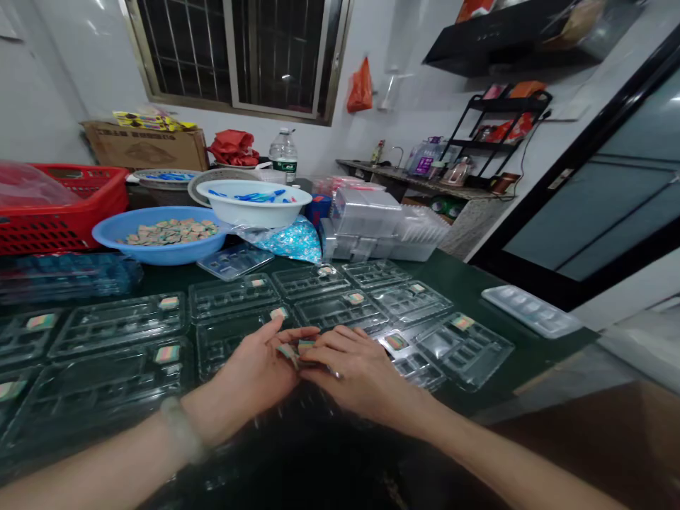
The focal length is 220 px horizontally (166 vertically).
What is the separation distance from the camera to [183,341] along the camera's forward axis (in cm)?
31.7

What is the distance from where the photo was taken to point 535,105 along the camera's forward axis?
4.223ft

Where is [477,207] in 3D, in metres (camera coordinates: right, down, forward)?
(0.856, -0.404, 1.488)

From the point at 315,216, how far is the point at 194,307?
47.0cm

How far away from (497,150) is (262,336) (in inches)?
76.48

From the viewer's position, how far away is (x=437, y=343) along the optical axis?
0.402m

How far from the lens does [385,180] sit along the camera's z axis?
1811mm

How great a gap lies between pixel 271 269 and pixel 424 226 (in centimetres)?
38.3

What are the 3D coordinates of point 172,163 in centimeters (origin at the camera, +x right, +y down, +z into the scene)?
(-78.6, -57.8, 96.3)

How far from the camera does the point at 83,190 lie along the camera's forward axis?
1.629 feet

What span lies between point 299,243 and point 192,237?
0.267 metres

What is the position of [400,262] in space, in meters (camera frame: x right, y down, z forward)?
(0.169, 0.026, 0.658)

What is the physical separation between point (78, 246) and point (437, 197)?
6.322 feet

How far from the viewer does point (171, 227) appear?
54.9 centimetres

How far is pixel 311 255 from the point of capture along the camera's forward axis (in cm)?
57.1

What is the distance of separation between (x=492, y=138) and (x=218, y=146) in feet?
5.426

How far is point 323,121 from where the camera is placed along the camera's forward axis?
1963mm

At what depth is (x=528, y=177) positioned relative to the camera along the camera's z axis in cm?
149.8
